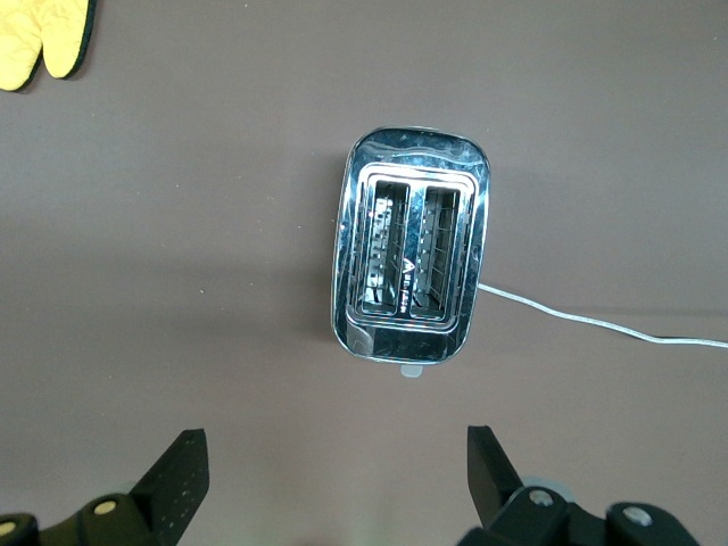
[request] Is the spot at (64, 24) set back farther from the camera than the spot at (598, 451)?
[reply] No.
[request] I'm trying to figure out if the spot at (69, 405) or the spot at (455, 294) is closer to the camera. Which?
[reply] The spot at (455, 294).
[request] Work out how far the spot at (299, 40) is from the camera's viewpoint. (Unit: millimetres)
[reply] 597 millimetres.
